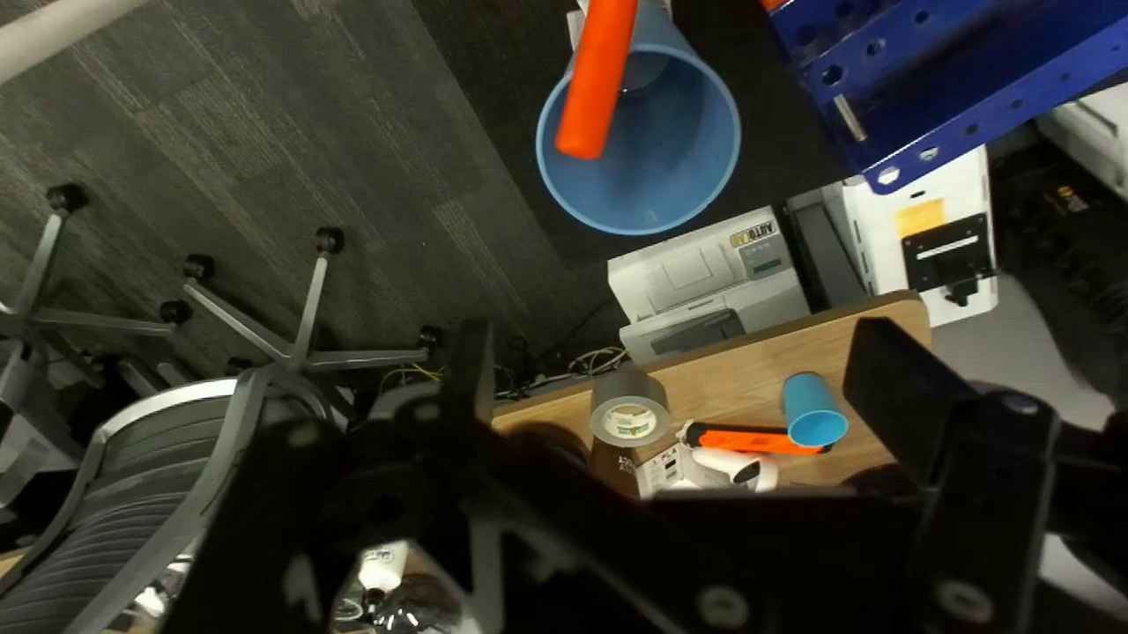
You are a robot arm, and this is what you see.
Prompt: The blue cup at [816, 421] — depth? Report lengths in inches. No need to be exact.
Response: 34 in.

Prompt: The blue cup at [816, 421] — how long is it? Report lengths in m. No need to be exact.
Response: 0.10 m.

